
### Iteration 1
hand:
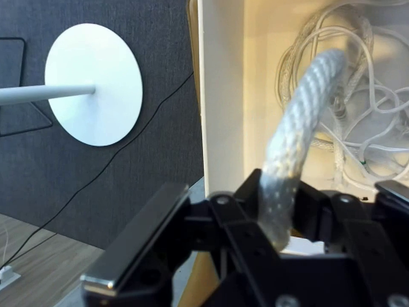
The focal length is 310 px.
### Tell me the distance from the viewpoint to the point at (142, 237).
0.10 m

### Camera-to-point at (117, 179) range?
1.66 m

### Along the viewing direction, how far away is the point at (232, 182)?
0.53 m

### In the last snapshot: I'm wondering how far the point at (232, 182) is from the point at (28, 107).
1.65 m

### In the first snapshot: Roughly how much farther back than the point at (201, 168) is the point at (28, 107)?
0.32 m


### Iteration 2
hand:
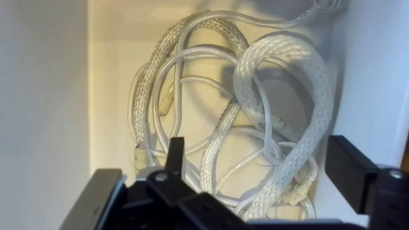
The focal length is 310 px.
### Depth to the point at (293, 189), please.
0.34 m

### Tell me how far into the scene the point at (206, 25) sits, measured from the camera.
0.33 m


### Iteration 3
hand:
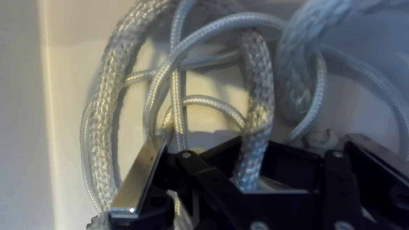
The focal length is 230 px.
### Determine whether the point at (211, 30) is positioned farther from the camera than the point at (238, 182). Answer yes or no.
yes

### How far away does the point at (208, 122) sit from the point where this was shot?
0.16 m


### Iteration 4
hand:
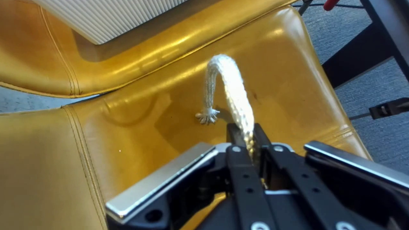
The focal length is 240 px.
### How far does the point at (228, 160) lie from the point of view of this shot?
0.12 m

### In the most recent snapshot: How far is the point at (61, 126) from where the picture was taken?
0.34 m


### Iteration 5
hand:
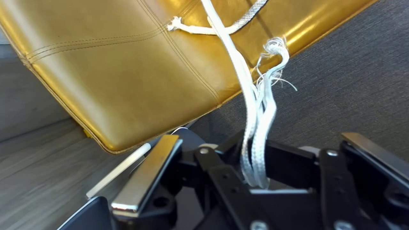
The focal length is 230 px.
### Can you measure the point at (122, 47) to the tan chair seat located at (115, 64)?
0.05 m

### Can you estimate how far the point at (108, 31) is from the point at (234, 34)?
0.24 m


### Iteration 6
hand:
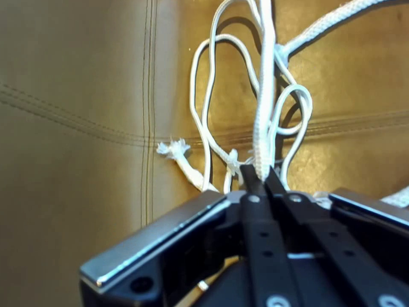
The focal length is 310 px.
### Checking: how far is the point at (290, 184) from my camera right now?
0.33 m

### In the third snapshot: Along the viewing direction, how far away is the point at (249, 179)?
0.09 m

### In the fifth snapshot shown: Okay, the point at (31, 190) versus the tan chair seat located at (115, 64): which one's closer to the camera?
the tan chair seat located at (115, 64)

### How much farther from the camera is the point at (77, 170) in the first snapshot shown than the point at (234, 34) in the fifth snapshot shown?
1.28 m

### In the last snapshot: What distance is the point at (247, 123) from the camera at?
0.36 m

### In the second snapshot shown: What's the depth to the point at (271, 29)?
0.31 m

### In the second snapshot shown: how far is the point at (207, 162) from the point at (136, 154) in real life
0.09 m

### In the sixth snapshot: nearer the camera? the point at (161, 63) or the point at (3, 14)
the point at (3, 14)

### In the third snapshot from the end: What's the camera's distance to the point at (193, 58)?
0.39 m

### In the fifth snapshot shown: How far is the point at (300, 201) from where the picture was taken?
0.09 m

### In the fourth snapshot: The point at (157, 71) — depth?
0.39 m

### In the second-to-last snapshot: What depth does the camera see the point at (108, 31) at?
0.41 m

